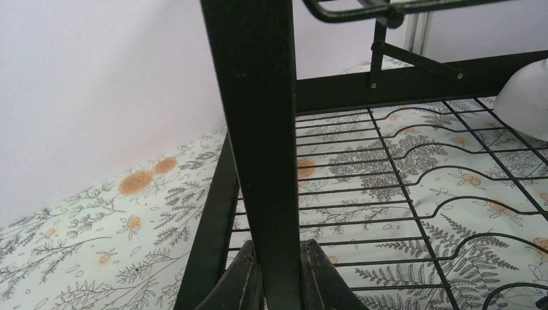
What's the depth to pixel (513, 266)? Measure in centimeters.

Roughly 20.3 centimeters

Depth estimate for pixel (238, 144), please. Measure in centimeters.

Roughly 5.6 centimeters

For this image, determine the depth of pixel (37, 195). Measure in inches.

Roughly 12.4 inches

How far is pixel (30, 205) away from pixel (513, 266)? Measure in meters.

Roughly 0.469 meters

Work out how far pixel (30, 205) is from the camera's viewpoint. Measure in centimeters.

Roughly 31.6 centimeters

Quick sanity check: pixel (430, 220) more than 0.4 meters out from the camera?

No

